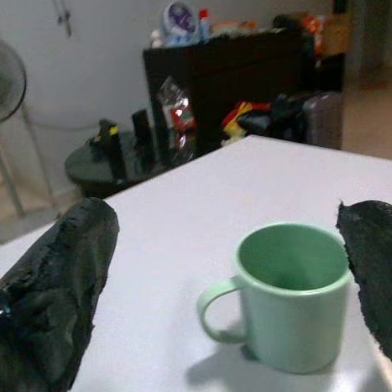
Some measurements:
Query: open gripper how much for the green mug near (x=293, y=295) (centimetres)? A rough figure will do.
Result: ~9 cm
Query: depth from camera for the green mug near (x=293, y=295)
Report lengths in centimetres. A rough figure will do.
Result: ~21 cm
